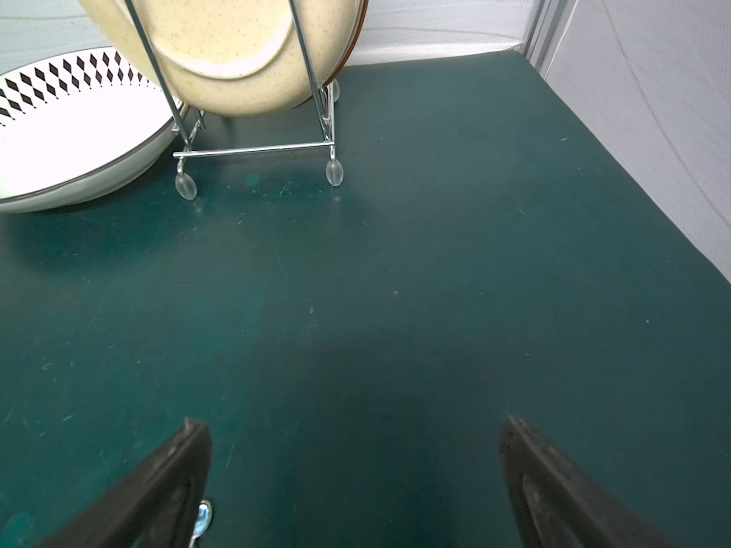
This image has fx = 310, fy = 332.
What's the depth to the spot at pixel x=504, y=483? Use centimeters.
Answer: 14.3
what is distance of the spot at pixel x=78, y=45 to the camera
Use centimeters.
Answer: 33.6
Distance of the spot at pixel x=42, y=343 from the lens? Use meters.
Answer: 0.174
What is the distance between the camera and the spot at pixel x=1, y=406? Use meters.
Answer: 0.155
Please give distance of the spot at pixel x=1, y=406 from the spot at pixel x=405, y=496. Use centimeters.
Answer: 21.3
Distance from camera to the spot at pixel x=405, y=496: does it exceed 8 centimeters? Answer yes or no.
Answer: yes
